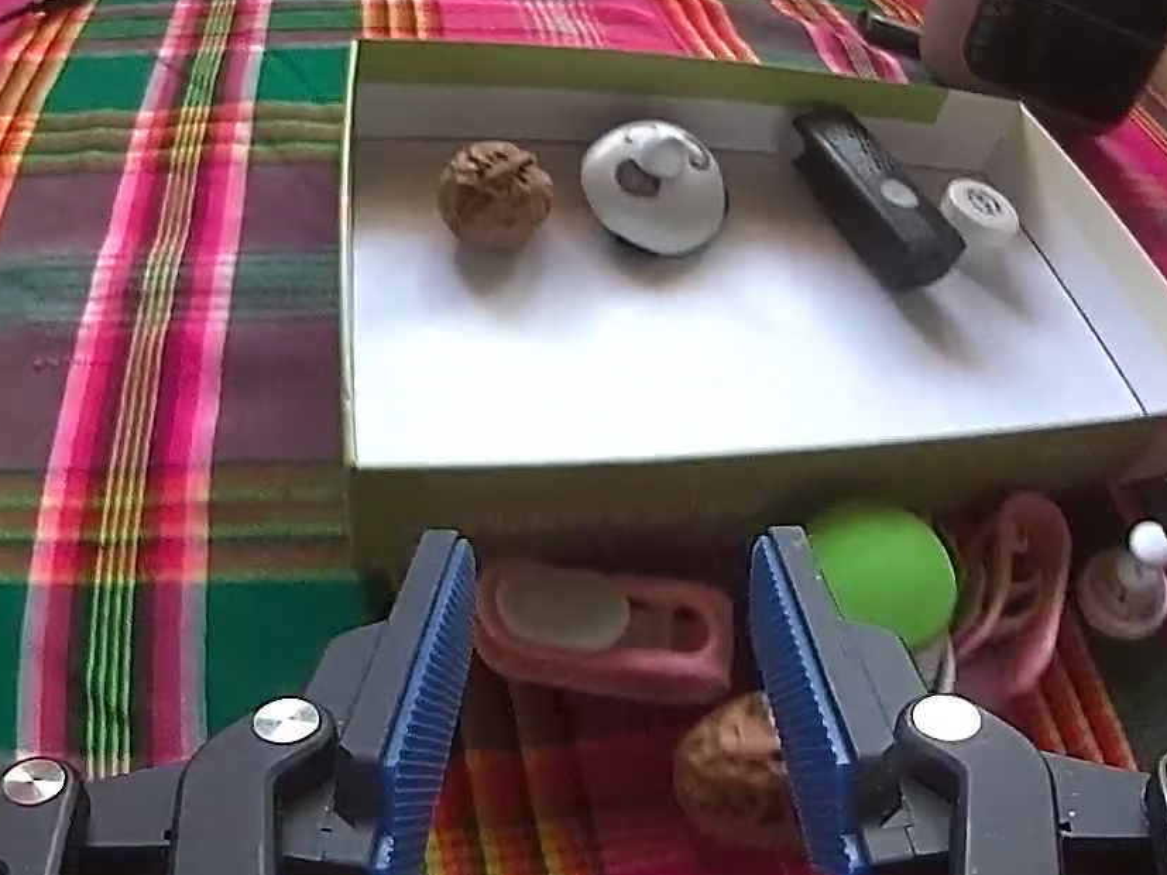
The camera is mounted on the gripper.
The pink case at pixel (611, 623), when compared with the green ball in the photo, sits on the left.
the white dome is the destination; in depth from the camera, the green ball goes farther
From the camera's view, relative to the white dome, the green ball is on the right.
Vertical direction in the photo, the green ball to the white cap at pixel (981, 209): up.
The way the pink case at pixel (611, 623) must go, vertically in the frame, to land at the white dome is up.
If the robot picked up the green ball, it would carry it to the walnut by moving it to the left in the frame.
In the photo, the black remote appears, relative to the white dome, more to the right.
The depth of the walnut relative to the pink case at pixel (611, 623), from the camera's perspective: farther.
